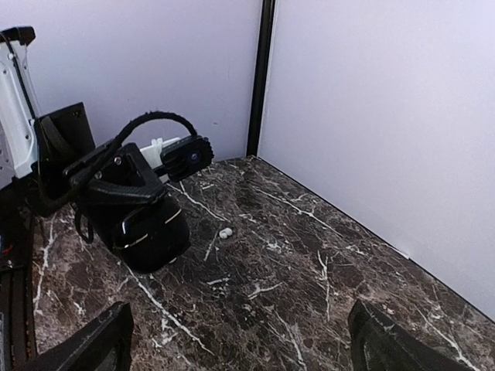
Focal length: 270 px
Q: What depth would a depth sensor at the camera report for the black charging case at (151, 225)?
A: Roughly 16.0 cm.
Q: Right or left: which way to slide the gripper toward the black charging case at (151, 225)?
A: Left.
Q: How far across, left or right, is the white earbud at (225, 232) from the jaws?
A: 3.0 cm to the left.
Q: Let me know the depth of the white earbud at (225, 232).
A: Roughly 53.2 cm.
